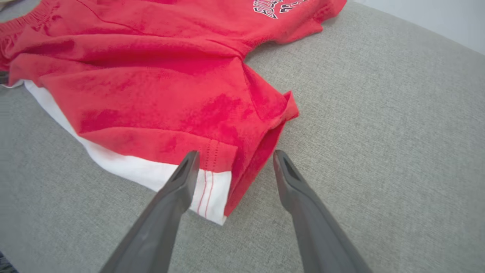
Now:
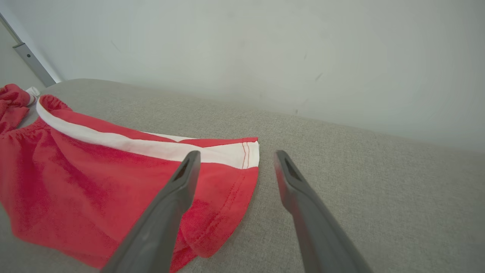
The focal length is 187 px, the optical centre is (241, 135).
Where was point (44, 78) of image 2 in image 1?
out of view
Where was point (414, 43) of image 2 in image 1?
out of view
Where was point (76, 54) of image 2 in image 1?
out of view
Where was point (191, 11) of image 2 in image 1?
out of view
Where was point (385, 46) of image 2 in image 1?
out of view
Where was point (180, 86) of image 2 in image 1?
out of view
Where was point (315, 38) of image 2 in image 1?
out of view
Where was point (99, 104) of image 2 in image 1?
out of view
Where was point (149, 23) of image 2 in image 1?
out of view
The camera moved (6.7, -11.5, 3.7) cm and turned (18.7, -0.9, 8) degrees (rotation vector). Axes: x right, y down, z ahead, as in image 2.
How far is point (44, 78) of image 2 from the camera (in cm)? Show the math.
Same point in image 1: out of view, so can't triangulate
Depth ≈ 74.2 cm
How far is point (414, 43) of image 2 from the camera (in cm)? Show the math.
Same point in image 1: out of view, so can't triangulate
Depth ≈ 26.0 cm
